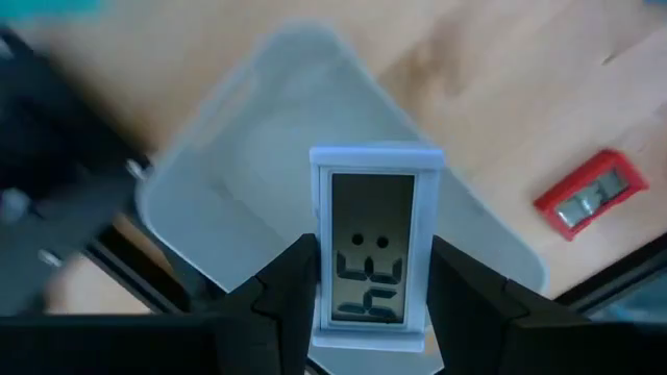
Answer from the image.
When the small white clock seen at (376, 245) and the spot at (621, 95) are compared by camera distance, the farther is the spot at (621, 95).
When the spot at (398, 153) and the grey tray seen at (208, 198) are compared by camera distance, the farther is the grey tray seen at (208, 198).
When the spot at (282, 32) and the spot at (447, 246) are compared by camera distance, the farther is the spot at (282, 32).
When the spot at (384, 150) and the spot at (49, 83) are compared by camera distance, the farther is the spot at (49, 83).
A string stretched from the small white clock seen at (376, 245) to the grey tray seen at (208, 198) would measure 148 millimetres.
